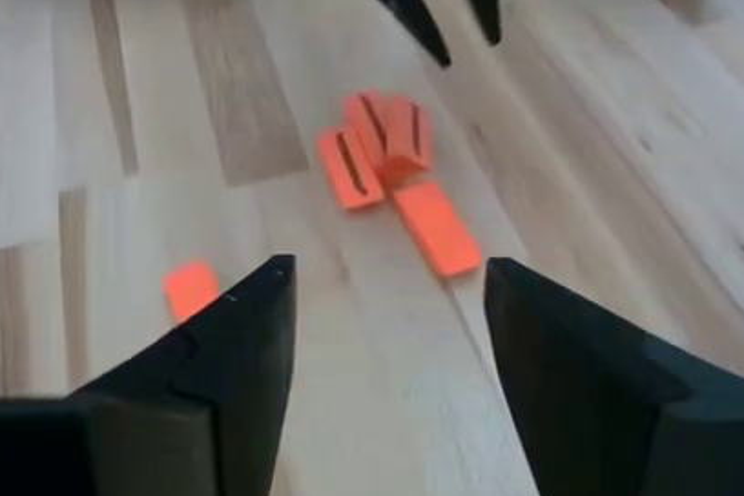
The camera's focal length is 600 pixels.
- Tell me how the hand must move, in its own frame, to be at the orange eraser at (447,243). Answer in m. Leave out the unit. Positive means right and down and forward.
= [0.041, 0.070, 0.157]
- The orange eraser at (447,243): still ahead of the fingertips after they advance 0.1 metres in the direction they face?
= Yes
